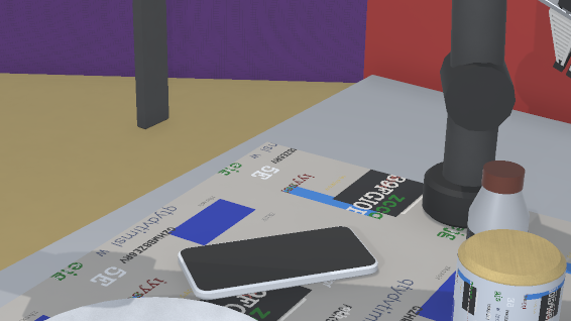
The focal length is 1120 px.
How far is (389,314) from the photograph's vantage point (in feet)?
2.77

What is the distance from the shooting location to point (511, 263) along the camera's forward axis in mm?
670

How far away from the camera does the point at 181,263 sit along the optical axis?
2.940 feet

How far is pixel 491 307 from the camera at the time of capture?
2.187 feet

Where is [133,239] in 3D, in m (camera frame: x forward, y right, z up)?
(0.941, -0.128, -0.067)

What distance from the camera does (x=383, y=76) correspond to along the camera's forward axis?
4.314ft

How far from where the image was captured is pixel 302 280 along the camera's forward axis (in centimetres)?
87.5

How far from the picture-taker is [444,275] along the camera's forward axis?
89.8 cm

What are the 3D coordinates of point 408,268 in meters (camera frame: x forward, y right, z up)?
(0.907, 0.100, -0.087)

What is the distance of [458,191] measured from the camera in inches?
37.74

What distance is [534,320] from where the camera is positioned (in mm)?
668
